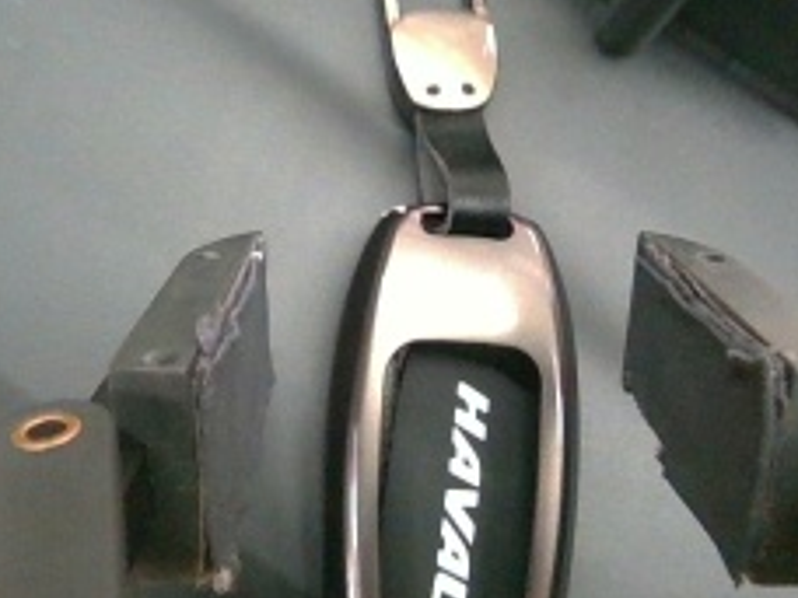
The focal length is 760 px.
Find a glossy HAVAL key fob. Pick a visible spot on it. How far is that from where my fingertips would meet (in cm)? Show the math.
Where the fingertips would meet: pixel (444, 292), depth ≈ 11.2 cm
Glossy HAVAL key fob: pixel (453, 344), depth ≈ 12.9 cm
Forward = object depth - fingertip depth = 12.9 - 11.2 = 1.7 cm
Right of the fingertips ≈ 0.3 cm
Down from the fingertips ≈ 1.0 cm
Total distance = sqrt(forward^2 + right^2 + down^2) = sqrt(1.7^2 + 0.3^2 + 1.0^2) = 2.0 cm
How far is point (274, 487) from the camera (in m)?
0.133
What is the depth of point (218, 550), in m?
0.076
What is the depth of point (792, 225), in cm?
15.4
